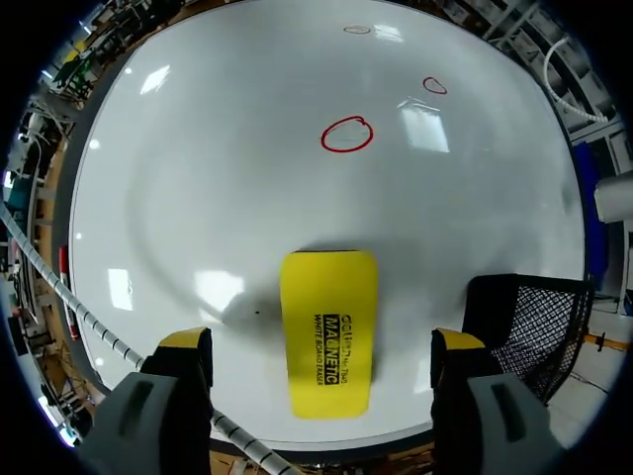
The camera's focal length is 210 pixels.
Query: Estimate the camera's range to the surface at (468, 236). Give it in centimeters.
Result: 13.4 centimeters.
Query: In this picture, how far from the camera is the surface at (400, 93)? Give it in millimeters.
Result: 136 millimeters.
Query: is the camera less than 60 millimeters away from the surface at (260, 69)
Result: Nope.
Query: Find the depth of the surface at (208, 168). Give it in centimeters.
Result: 12.8 centimeters.
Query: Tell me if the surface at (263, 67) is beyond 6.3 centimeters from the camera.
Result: Yep.
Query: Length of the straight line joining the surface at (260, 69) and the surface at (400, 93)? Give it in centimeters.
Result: 12.4 centimeters.
